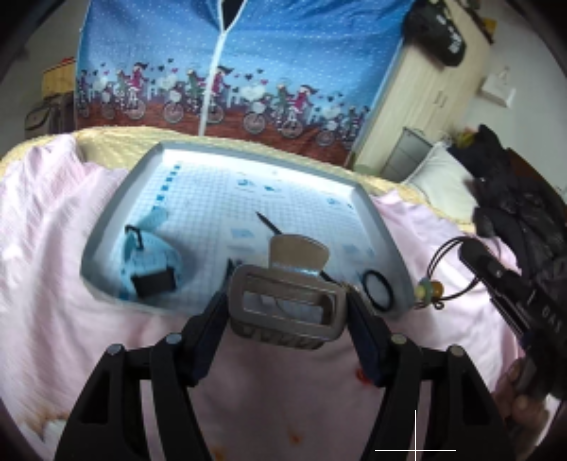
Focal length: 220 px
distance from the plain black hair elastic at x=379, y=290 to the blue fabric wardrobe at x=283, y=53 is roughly 89.6 cm
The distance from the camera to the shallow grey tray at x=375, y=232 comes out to 31.6 cm.
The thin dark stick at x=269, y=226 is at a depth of 26.7 cm.
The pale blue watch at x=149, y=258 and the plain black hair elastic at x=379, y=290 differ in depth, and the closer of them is the pale blue watch.
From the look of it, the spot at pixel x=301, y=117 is 86.3 cm from the camera.
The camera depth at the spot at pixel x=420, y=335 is 21.4 cm.
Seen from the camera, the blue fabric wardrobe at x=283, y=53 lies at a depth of 63.0 cm.
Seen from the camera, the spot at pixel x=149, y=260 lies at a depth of 14.5 cm.
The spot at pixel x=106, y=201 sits 18.9 cm from the camera.
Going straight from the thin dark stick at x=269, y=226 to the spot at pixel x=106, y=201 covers 20.8 cm.
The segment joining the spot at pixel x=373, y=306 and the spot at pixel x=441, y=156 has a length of 85.9 cm.
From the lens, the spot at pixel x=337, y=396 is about 14.6 cm away.
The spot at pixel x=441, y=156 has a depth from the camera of 70.7 cm.
